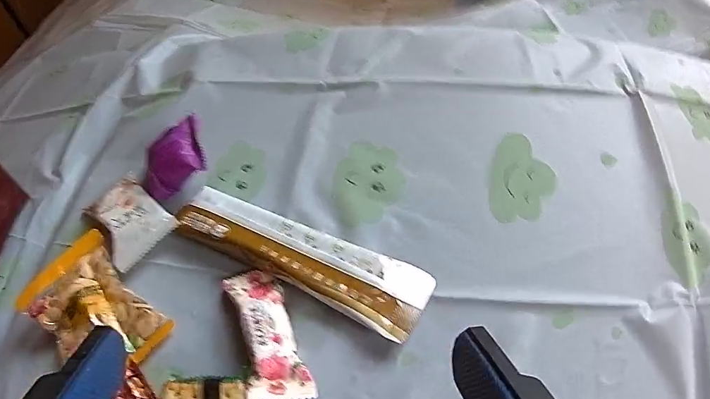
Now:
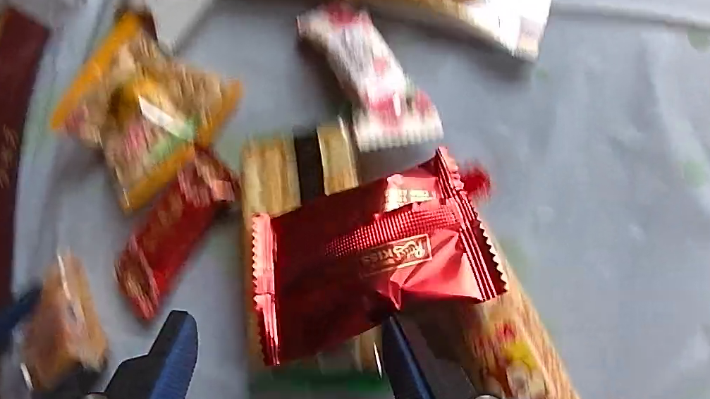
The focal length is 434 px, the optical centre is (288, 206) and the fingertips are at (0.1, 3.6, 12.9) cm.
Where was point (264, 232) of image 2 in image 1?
out of view
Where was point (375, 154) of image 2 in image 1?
out of view
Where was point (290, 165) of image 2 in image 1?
out of view
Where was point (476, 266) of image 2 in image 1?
out of view
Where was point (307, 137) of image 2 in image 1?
[214, 386]
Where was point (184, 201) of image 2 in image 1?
out of view
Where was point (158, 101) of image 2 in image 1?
[107, 319]
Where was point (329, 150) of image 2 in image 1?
out of view
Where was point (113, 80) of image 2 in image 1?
[72, 286]
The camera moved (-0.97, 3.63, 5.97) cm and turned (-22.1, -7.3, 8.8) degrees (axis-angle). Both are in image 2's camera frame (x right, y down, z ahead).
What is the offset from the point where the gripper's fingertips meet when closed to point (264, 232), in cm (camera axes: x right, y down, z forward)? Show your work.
Same point in image 1: out of view, so can't triangulate
Estimated depth: about 15.1 cm
Right of the camera = (x - centre x) * depth / focal length = (264 - 288) * 15.1 / 434 = -0.8 cm
Down from the camera = (y - centre y) * depth / focal length = (232 - 206) * 15.1 / 434 = 0.9 cm
Offset = (right, down, depth) - fingertips = (-0.8, 0.9, 15.1) - (0.1, 3.6, 12.9) = (-0.9, -2.7, 2.2) cm
If I closed now, would that point be between the fingertips? no
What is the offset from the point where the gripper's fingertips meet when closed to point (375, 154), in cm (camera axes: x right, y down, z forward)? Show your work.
Same point in image 1: out of view, so can't triangulate
Estimated depth: about 16.9 cm
Right of the camera = (x - centre x) * depth / focal length = (375 - 288) * 16.9 / 434 = 3.4 cm
Down from the camera = (y - centre y) * depth / focal length = (154 - 206) * 16.9 / 434 = -2.0 cm
Offset = (right, down, depth) - fingertips = (3.4, -2.0, 16.9) - (0.1, 3.6, 12.9) = (3.3, -5.6, 4.0) cm
If I closed now, would that point be between the fingertips? no
